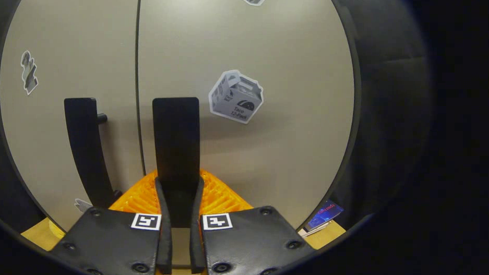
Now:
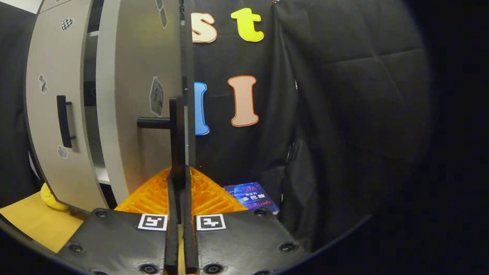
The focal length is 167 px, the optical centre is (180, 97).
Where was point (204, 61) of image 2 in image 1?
hidden
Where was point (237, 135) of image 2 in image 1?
hidden
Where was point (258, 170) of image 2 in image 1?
hidden
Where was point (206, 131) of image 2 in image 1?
hidden
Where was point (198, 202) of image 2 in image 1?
on the gripper
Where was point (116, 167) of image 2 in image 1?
moved
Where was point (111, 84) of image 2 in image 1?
moved
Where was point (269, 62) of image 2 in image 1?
hidden
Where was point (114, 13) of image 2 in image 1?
moved
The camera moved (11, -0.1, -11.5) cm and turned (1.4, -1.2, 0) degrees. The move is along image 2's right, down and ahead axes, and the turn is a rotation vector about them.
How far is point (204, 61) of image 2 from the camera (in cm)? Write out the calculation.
In image 1: hidden, so can't triangulate
Depth by eye ≈ 46.3 cm
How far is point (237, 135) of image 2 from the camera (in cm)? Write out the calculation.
In image 1: hidden, so can't triangulate
Depth by eye ≈ 44.3 cm
